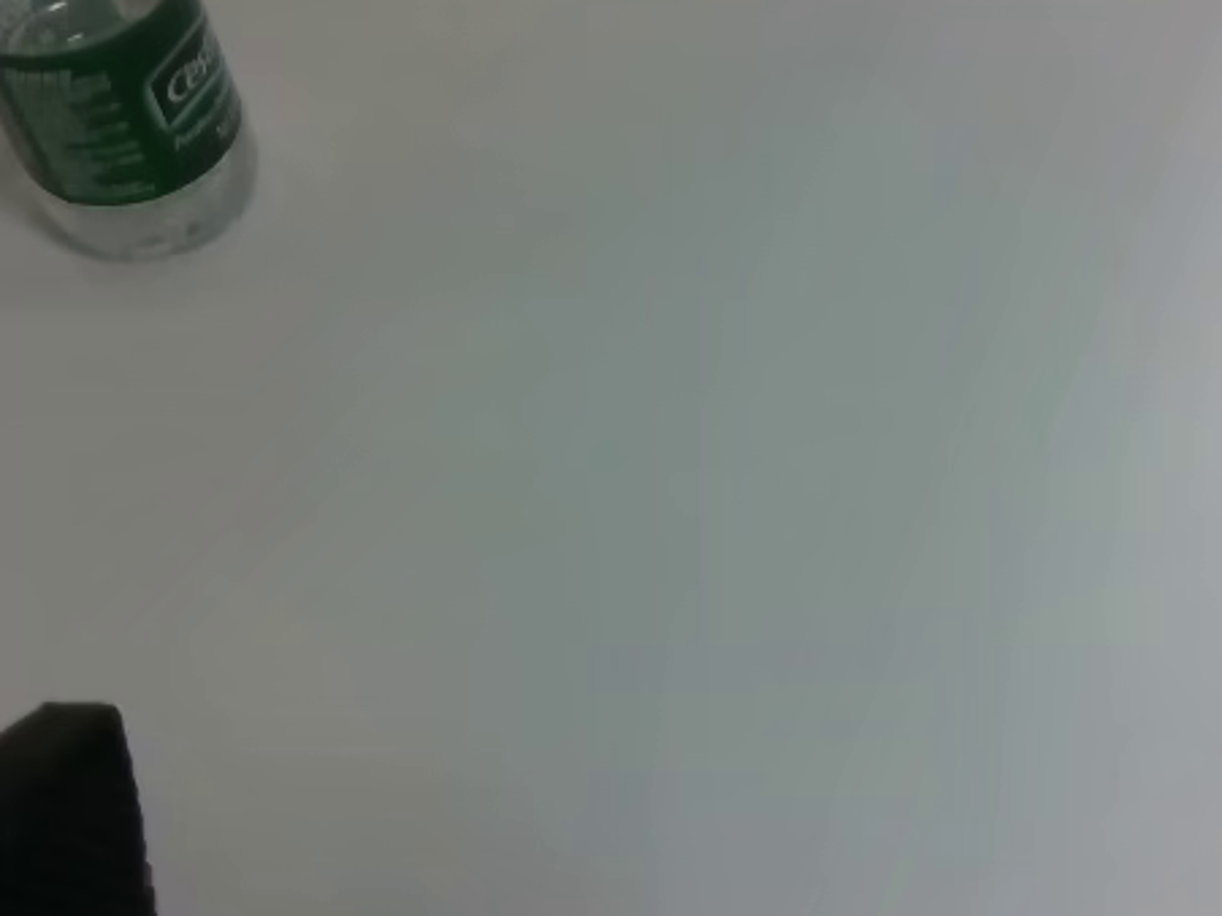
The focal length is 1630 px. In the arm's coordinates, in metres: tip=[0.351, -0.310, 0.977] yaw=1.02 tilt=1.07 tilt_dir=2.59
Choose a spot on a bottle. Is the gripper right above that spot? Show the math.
Bottle: at (101, 77)
Where the gripper would land: below the image
Error right in the image ≈ -0.160 m
Error up in the image ≈ 0.264 m
Image right, in the arm's axes = (cos(yaw), sin(yaw)) = (cos(1.02), sin(1.02)) = (0.523, 0.852)
Image up, in the arm's axes = (-sin(yaw), cos(yaw)) = (-0.852, 0.523)
Move = error right · image right + error up · image up = -0.160 · (0.523, 0.852) + 0.264 · (-0.852, 0.523) = (-0.309, 0.002) m
Goal = tip + move = (0.351, -0.310) + (-0.309, 0.002) = (0.042, -0.308) m
Length of the move = √((-0.309)² + 0.002²) = 0.309 m
Lined up (within 0.02 m)? 0.309 ≥ 0.02, so no
